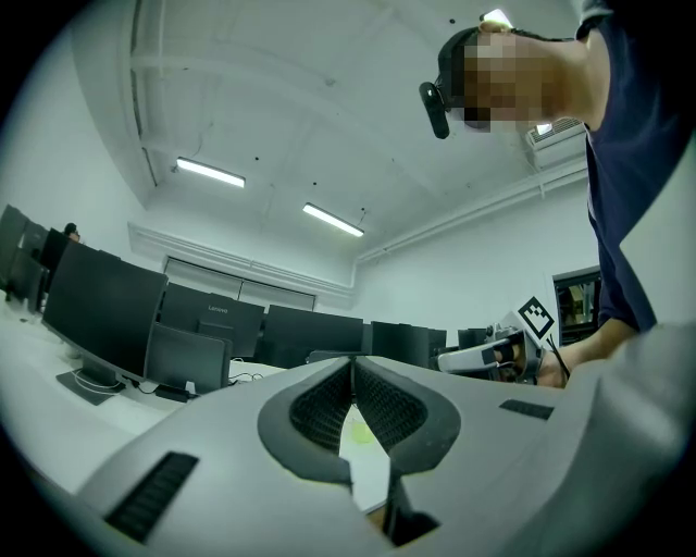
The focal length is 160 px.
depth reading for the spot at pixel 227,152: 2.0m
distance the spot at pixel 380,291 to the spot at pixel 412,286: 0.8m
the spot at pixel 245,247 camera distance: 3.0m
